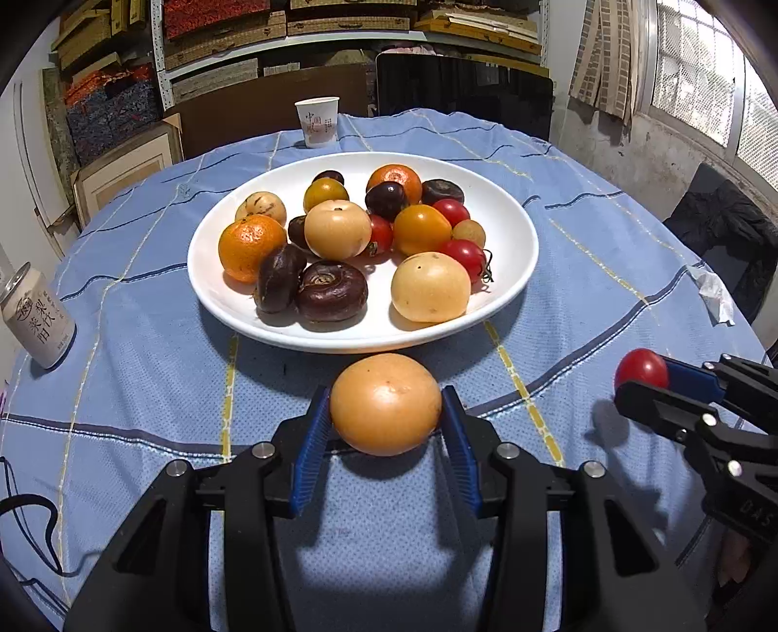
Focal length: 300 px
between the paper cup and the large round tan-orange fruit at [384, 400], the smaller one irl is the large round tan-orange fruit.
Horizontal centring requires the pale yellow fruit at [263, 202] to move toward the right.
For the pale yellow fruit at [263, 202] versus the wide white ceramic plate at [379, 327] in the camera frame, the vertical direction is up.
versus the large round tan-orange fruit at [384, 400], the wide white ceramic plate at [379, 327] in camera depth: farther
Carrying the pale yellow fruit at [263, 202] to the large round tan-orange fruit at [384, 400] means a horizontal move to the right in the frame.
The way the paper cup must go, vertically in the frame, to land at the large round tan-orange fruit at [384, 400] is down.
